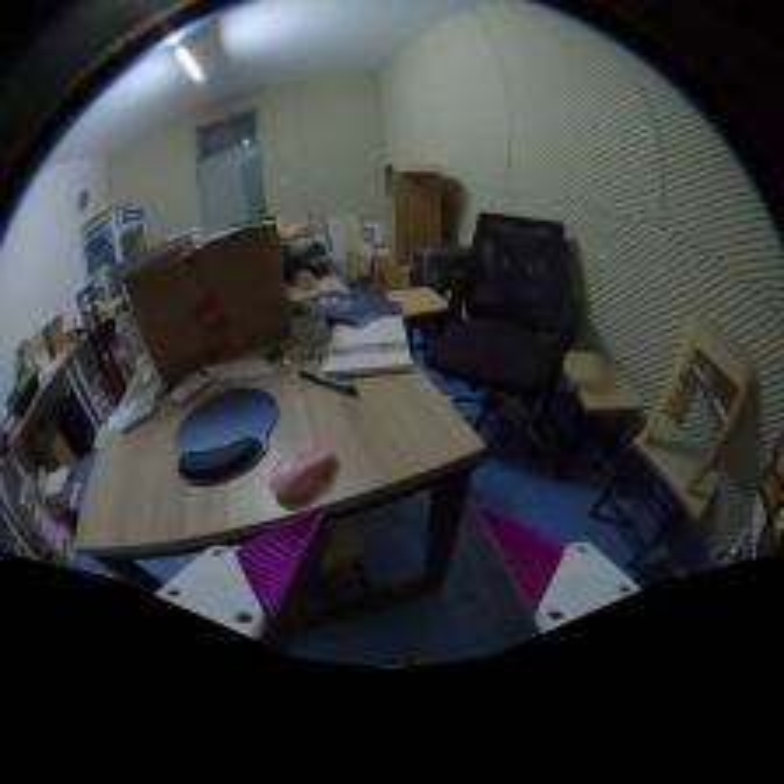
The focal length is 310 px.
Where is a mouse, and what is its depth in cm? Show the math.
Pixel: (309, 474)
Edges: (282, 455), (317, 490)
Size in pixels = sqrt((317 - 282)**2 + (490 - 455)**2) = 49 px
Physical size ~ 6.7 cm
Distance = focal length * physical size / size in pixels = 310 * 6.7 / 49 = 42.4 cm
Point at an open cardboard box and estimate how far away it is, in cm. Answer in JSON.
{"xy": [204, 299], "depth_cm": 62.5}
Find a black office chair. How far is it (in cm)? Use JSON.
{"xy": [512, 295], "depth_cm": 134.6}
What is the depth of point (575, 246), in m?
1.150
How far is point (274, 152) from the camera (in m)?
2.692
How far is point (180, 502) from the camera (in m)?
0.370
